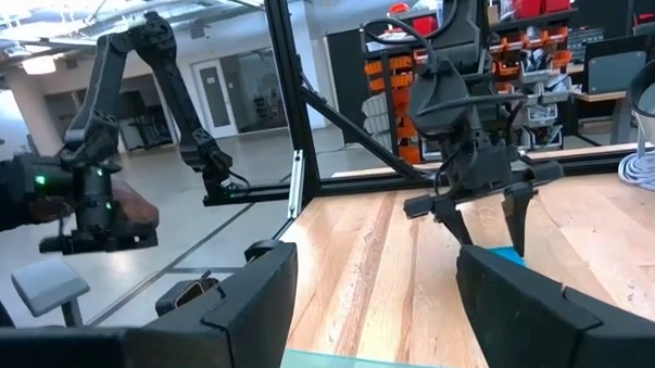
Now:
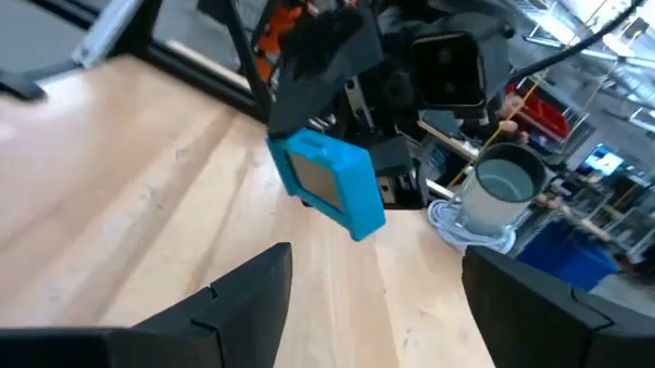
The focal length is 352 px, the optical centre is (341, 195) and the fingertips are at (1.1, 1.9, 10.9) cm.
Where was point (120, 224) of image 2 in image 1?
[348, 291]
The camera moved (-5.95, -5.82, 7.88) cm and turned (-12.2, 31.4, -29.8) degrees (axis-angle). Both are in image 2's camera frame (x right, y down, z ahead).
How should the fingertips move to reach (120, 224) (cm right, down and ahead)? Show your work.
In image 1: (348, 291)
Lens distortion: small
Corrected for the turn = (348, 291) rotated by (12.2, -31.4, 29.8) degrees = (109, 159)
Shift in y = 159 - 224 = -65 px
Pixels from centre = 159 - 195 = -36 px
Depth = (focal length × move down - pixels from centre × move ahead) / shift = (352 × (-5.82) - (-36) × 7.88) / (-65) = (-2048.64 - (-283.68)) / (-65) = -1764.96 / (-65) = 27.2 cm
Right of the camera ≈ -17.3 cm
Down from the camera ≈ 2.2 cm
From the fingertips = (right, down, depth) - fingertips = (-17.3, 2.2, 27.2) - (1.1, 1.9, 10.9) = (-18.4, 0.3, 16.3) cm
Between the fingers? no
